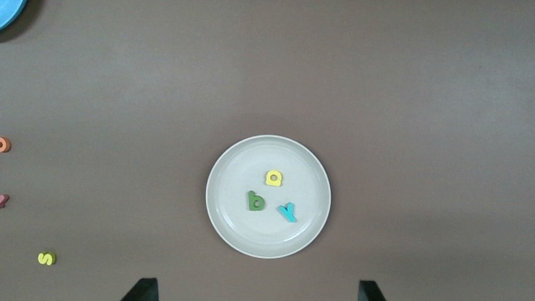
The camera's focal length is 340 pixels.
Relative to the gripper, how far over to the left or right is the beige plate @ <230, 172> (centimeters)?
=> left by 7.1 centimeters
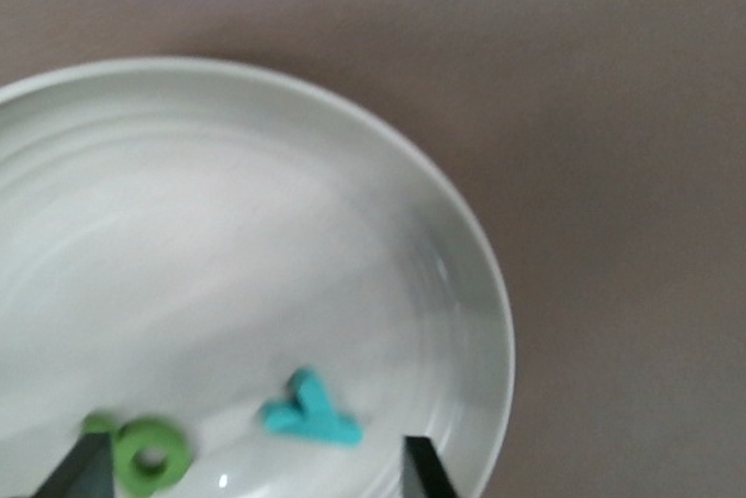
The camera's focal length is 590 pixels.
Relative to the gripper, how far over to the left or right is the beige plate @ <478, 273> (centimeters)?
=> right by 6.2 centimeters
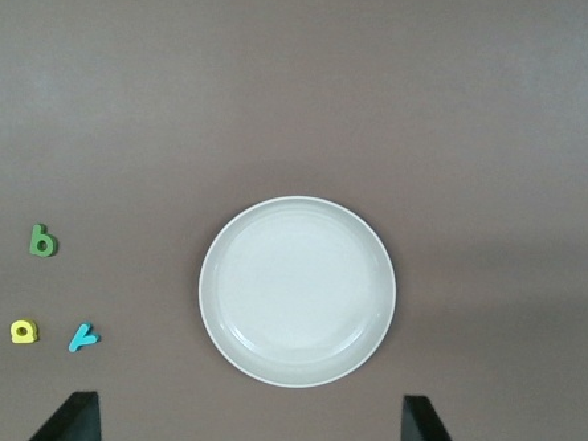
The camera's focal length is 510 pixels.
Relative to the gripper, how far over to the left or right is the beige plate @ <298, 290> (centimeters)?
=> right by 2.4 centimeters
